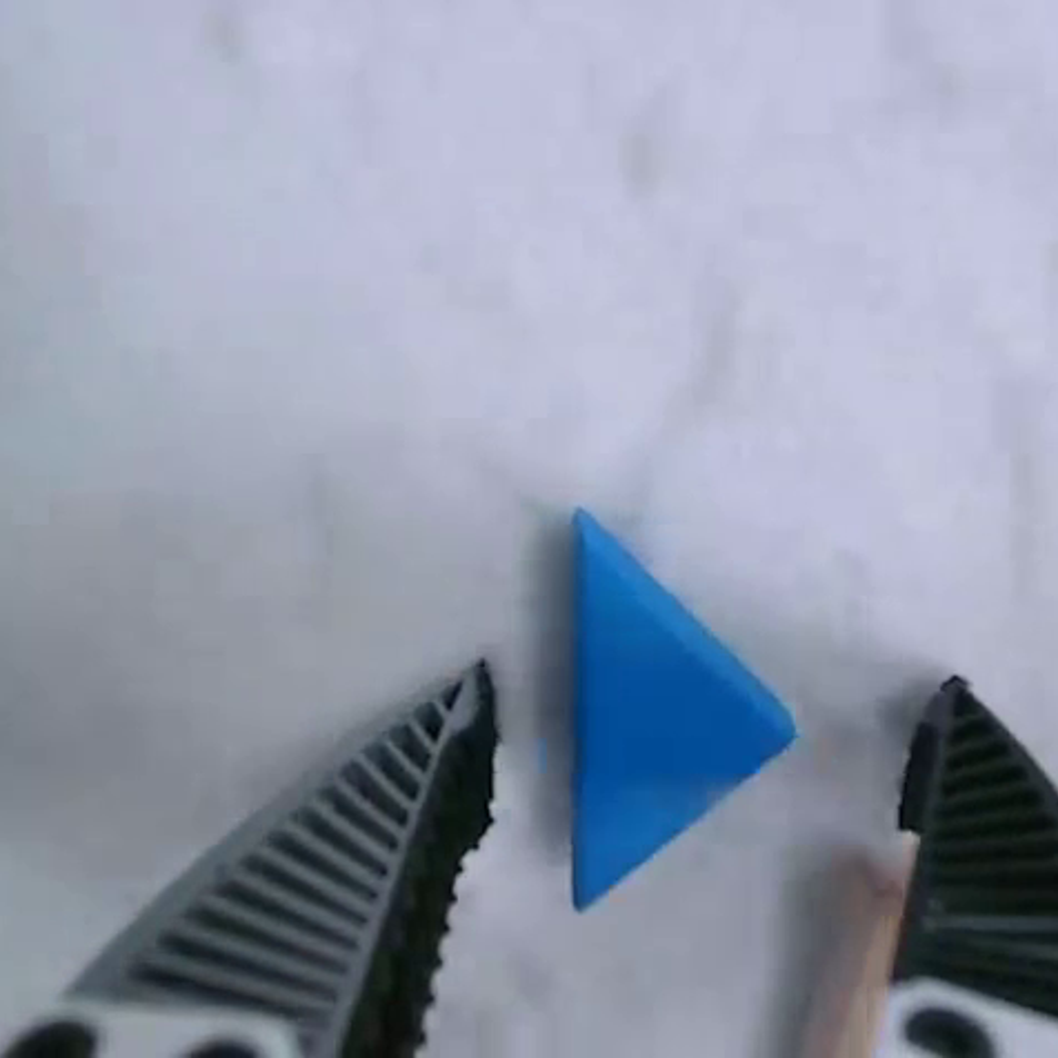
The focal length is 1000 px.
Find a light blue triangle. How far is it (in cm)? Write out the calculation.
Position in the image: (659, 712)
Opposite edges: (572, 710), (787, 710)
Apparent span = 787 − 572 = 215 px
True span ≈ 2.4 cm
Distance from the camera = focal length × true span / apparent span = 1000 × 2.4 / 215 = 11.2 cm
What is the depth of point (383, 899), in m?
0.090
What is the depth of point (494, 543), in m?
0.115
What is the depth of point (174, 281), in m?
0.107
